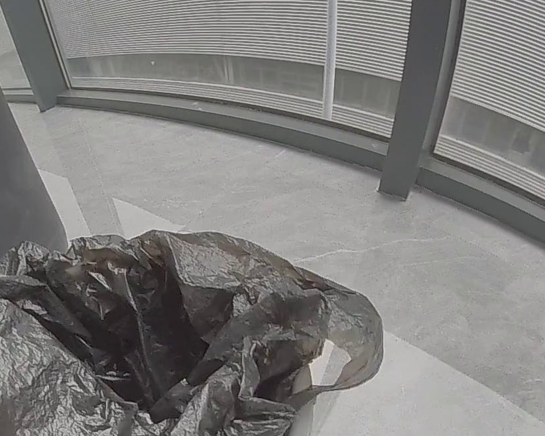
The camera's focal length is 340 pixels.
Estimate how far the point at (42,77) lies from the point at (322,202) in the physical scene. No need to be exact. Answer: 1360 mm
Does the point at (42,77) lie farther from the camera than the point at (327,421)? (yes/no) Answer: Yes
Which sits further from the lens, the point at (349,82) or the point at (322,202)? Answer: The point at (349,82)
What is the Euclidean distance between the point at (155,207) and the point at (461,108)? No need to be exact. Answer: 668 mm
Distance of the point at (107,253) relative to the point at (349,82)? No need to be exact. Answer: 763 mm
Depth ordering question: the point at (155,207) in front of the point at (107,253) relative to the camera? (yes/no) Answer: No
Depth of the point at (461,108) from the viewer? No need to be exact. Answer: 702 mm
